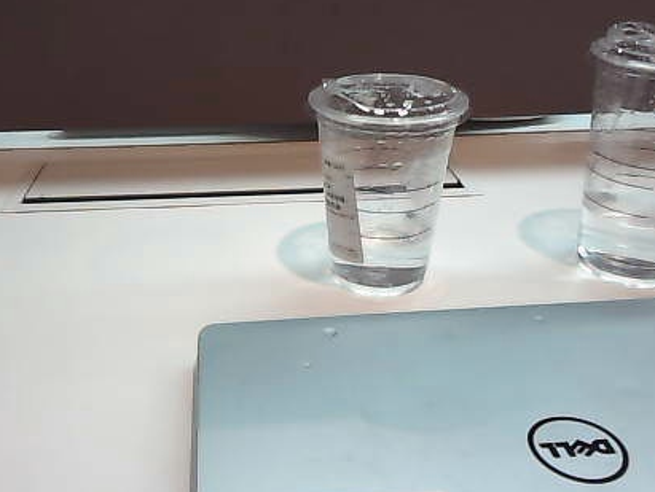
[INFO] point [295, 489] depth (from camera): 30.3 cm
[INFO] point [88, 292] distance from lens: 47.2 cm
[INFO] point [496, 351] → point [271, 88] length: 41.7 cm
[INFO] point [271, 88] camera distance: 72.1 cm
[INFO] point [552, 295] z-depth: 48.4 cm
[INFO] estimated depth of point [255, 478]: 30.8 cm
